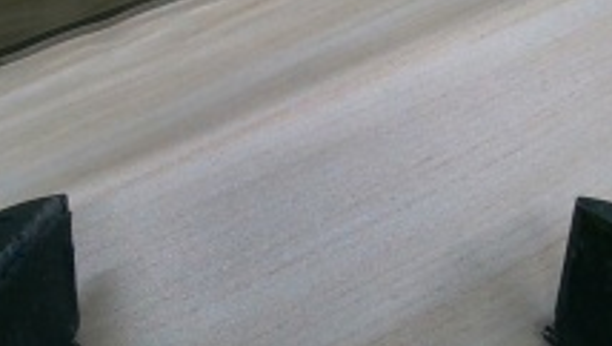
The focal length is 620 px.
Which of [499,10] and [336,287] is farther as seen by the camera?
[499,10]

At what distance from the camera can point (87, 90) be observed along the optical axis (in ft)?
0.425

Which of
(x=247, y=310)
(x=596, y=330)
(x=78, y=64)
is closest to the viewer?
(x=596, y=330)

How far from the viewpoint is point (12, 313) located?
0.069m

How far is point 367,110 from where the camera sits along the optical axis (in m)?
0.131

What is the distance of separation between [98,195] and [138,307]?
24 millimetres

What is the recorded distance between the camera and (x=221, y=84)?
0.132 metres

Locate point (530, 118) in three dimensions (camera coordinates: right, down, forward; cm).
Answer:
(4.6, -1.1, 13.3)

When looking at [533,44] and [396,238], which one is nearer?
[396,238]

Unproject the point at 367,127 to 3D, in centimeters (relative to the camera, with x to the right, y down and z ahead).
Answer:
(1.2, -0.9, 12.9)

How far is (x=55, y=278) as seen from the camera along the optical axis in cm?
8.0

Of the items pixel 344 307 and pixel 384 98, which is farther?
pixel 384 98

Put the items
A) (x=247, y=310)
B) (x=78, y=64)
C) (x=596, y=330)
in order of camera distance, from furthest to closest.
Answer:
(x=78, y=64) → (x=247, y=310) → (x=596, y=330)

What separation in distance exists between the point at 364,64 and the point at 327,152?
2.4 cm

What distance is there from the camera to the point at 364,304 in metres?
0.111

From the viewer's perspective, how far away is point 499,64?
0.456ft

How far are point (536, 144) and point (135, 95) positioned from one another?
8.3 cm

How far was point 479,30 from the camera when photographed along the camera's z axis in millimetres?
143

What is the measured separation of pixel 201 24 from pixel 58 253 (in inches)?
2.92

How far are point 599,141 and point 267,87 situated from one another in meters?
0.069

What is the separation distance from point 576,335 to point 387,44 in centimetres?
7.3

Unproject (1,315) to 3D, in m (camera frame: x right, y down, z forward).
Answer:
(-0.034, 0.016, 0.066)

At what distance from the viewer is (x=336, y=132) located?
128mm
